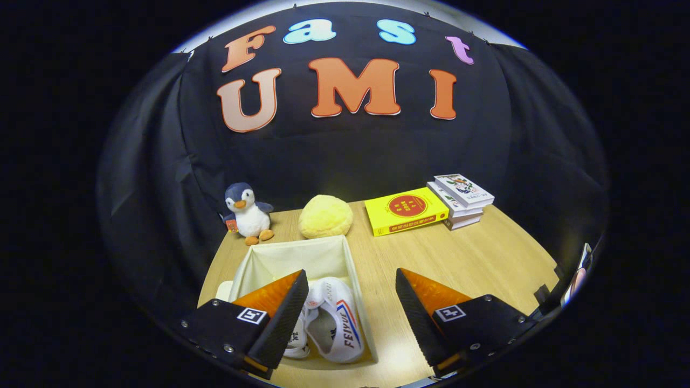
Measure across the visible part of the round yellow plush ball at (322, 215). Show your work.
Real span ≈ 16.3 cm
Edges: (298, 218), (352, 212)
Apparent span = √((352 - 298)² + (218 - 212)²) = 54 px
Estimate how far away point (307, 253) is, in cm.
32.3
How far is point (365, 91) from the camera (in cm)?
55.5
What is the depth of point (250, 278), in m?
0.27
